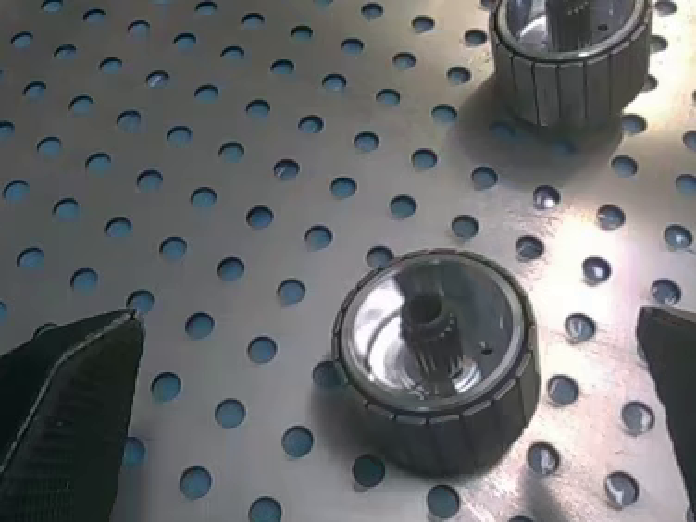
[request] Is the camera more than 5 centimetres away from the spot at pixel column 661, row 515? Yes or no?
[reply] yes
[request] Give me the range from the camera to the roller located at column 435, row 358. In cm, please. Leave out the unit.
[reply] 12.3
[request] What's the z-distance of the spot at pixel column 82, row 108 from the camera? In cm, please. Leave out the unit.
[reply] 18.6
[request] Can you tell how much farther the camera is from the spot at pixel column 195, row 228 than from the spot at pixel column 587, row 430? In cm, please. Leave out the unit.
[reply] 2.5
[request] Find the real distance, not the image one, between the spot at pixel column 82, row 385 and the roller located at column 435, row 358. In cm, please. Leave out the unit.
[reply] 6.2
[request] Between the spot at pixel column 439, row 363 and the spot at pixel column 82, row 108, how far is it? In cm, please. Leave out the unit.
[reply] 12.0
